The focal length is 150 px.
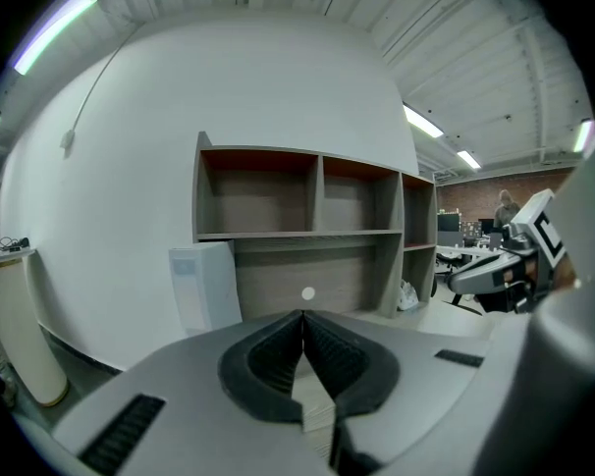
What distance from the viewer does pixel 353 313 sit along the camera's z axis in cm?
55.1

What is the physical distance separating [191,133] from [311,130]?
43.6 centimetres

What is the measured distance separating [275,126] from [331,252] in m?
0.507

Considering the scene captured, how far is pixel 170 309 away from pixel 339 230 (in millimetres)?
693

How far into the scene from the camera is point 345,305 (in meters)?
0.564

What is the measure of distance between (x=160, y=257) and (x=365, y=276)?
782 mm

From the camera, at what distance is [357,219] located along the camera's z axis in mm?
556

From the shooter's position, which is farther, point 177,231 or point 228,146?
point 177,231

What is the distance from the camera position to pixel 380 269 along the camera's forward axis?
0.556 m

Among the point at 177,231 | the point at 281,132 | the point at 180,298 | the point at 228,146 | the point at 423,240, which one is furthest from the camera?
the point at 423,240

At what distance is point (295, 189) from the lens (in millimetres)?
487

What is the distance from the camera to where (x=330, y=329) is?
0.241ft

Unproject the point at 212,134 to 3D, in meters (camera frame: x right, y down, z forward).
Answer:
(-0.291, -0.356, 0.409)

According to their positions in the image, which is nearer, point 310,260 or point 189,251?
point 189,251

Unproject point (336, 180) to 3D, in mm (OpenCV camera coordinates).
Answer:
(145, -217, 524)

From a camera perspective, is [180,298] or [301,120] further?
[301,120]

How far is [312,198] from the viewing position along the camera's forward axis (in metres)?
0.421

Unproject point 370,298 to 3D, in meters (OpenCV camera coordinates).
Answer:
(0.327, 0.272, 0.596)

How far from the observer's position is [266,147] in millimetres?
328

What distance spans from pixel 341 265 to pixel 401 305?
32.5 centimetres

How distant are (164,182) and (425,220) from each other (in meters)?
1.066

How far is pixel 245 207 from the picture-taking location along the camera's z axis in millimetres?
448

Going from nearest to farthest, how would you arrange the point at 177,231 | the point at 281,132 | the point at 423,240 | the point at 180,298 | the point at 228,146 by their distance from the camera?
the point at 180,298
the point at 228,146
the point at 177,231
the point at 281,132
the point at 423,240
